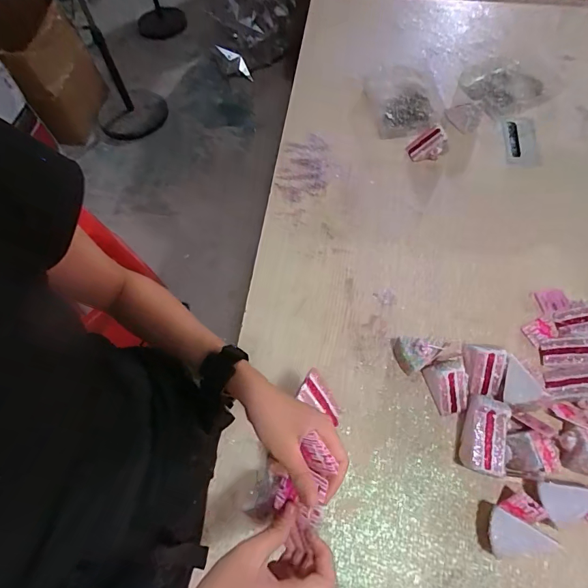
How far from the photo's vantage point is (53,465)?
12.87 inches

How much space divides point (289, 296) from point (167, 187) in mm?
1422

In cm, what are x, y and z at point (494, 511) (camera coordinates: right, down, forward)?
(29.1, 31.5, 54.9)

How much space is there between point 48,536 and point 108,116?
228.2 centimetres

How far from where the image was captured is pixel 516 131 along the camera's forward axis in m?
0.939

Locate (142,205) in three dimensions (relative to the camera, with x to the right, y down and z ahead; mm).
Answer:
(-709, -415, 1775)

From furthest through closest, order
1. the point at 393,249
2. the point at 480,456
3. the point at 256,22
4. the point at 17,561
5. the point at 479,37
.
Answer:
1. the point at 256,22
2. the point at 479,37
3. the point at 393,249
4. the point at 480,456
5. the point at 17,561

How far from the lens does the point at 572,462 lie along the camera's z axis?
586 millimetres

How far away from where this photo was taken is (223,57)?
220.2cm

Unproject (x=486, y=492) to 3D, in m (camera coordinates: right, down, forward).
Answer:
(0.303, 0.313, 0.597)

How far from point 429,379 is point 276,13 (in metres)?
2.220

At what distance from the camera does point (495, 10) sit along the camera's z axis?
3.826 ft

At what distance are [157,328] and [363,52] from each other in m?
1.235

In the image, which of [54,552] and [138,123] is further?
[138,123]

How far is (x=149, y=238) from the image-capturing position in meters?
1.761

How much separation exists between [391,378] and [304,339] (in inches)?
6.88

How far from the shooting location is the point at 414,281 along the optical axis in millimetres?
776

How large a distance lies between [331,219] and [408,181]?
213 mm

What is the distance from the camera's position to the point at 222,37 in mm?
2189

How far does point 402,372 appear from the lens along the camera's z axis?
686 millimetres

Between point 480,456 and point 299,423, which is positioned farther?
point 480,456

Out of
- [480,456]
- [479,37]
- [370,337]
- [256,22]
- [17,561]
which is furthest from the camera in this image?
[256,22]
